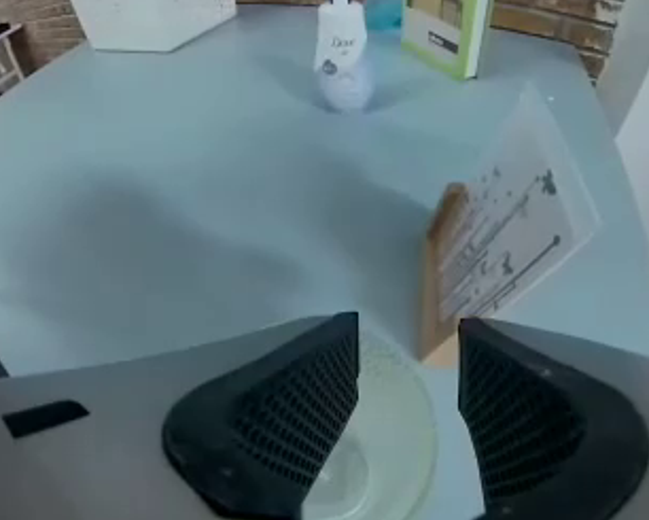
1. So how far away from us is the light blue table seen at (128, 189) in this picture?
A. 22 inches
B. 7 inches
C. 4 inches
D. 13 inches
D
2. So how far away from us is the sign stand seen at (503, 228) in this picture?
A. 10 inches
B. 5 inches
B
3. So how far away from us is the pale green cup seen at (353, 457) in this picture?
A. 4 inches
B. 7 inches
B
4. So how far away from us is the spot at pixel (384, 66) in this picture?
A. 7 inches
B. 23 inches
C. 16 inches
D. 11 inches
C
5. So how far away from us is the white pump bottle seen at (340, 43) in this picture?
A. 11 inches
B. 17 inches
C. 7 inches
A
6. So how far away from us is the spot at pixel (404, 272) in this picture?
A. 3 inches
B. 9 inches
C. 5 inches
B
